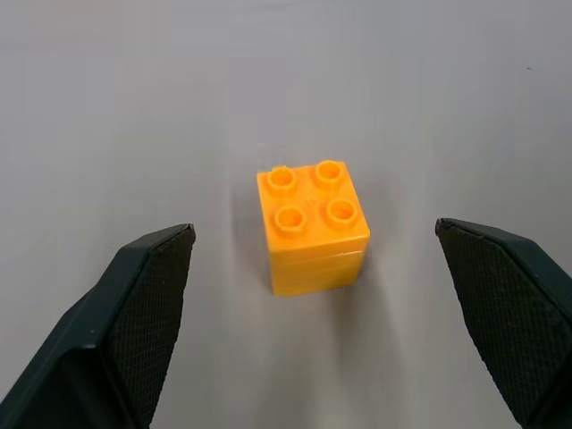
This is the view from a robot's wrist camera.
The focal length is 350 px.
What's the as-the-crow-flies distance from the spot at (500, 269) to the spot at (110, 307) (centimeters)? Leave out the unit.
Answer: 7.5
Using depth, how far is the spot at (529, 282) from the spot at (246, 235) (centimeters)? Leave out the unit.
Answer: 10.2
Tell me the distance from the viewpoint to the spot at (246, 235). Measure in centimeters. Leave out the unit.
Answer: 14.6
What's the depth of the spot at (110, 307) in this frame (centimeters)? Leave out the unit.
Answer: 5.9
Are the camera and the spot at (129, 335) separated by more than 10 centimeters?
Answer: no
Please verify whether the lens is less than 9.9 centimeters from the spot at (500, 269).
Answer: yes
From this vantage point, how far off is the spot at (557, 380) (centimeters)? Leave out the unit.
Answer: 5.8
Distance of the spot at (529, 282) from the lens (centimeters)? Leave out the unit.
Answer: 6.4
